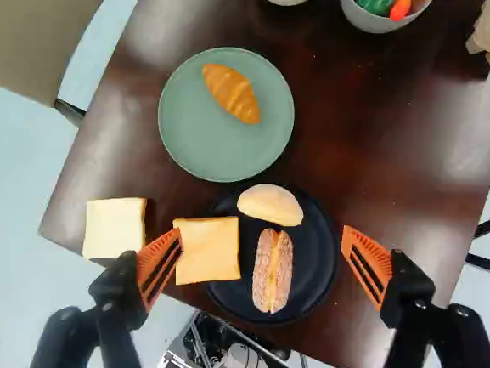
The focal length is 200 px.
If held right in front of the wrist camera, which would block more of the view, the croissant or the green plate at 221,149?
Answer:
the green plate
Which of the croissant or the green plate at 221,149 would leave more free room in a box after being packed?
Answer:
the croissant
